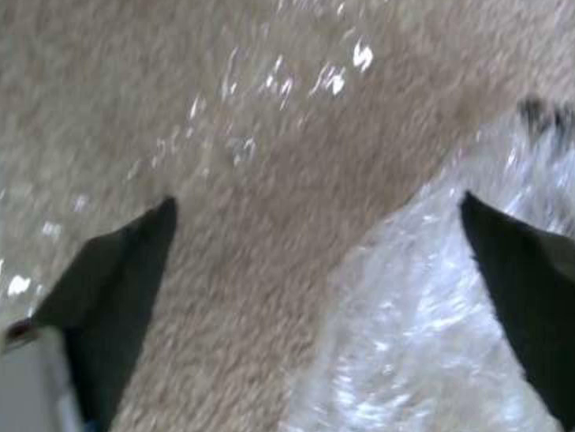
The estimated depth of the point at (286, 353) from the camera is 14.6 centimeters.
In the real scene, the point at (0, 219) and the point at (216, 114) are separated by 6.6 centimeters, point to point.
The point at (237, 159) sits 12.9 centimeters from the camera.
As far as I can tell, the point at (0, 219) is 10.9 centimeters from the camera.
